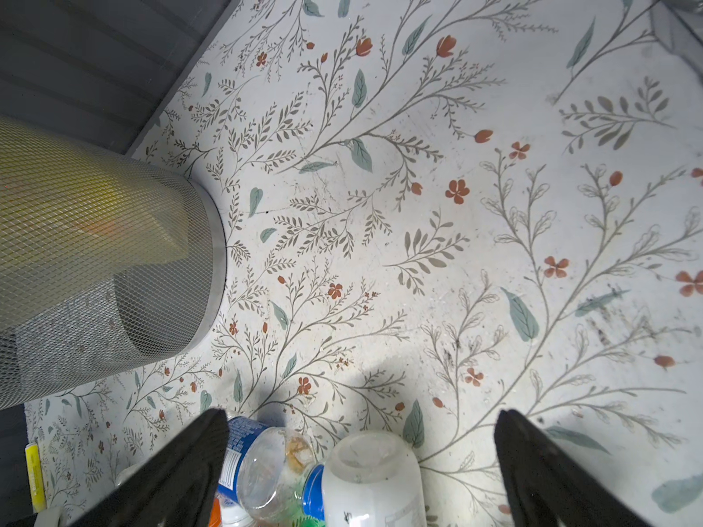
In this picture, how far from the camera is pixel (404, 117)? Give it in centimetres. 23.6 centimetres.
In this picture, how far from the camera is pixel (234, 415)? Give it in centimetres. 32.7 centimetres.
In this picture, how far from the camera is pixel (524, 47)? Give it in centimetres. 19.3 centimetres.
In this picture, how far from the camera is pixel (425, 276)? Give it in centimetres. 22.4 centimetres.
